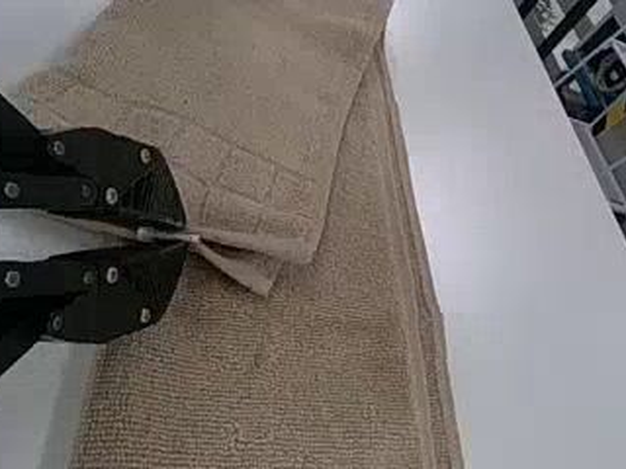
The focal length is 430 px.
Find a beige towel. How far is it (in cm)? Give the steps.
Position in the image: (220, 79)
Endpoints: (59, 66), (334, 149)
Size in pixels = sqrt((334 - 59)^2 + (149 - 66)^2) = 287 px
Actual size ≈ 16.5 cm
Distance = focal length * actual size / size in pixels = 430 * 16.5 / 287 = 24.7 cm
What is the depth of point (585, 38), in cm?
244.7
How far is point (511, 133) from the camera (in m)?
0.398
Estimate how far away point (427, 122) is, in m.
0.357
